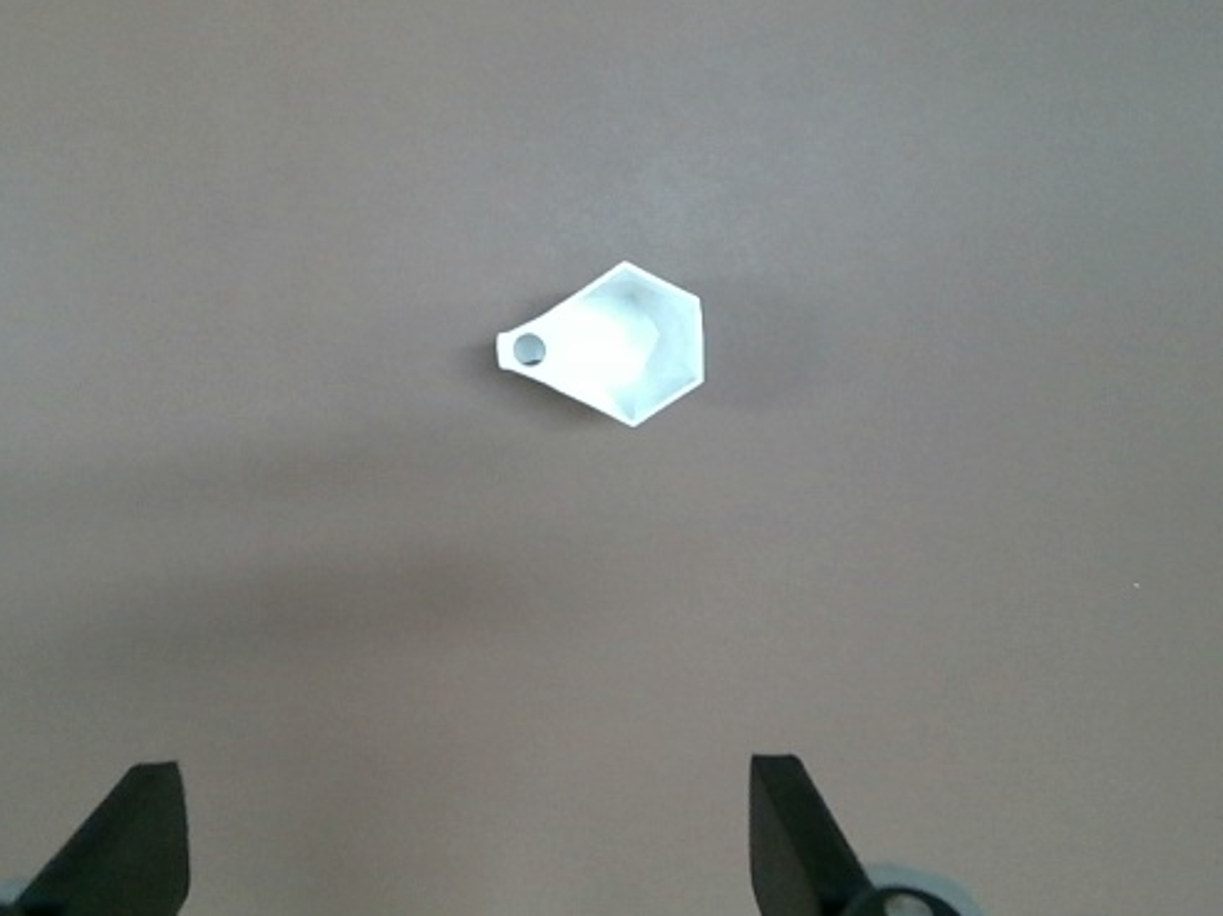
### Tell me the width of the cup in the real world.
9.6 centimetres

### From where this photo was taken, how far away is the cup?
56.6 centimetres

